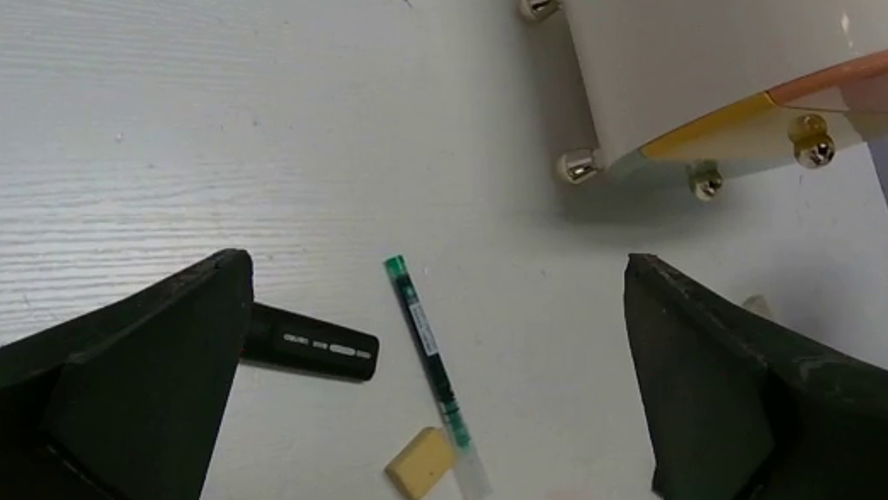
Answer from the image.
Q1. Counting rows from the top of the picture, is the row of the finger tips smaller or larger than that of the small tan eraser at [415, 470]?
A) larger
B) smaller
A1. B) smaller

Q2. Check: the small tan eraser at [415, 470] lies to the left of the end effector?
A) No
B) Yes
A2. B) Yes

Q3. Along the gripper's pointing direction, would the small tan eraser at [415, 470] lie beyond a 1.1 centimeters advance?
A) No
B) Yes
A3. B) Yes

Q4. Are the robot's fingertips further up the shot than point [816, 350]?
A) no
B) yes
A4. B) yes

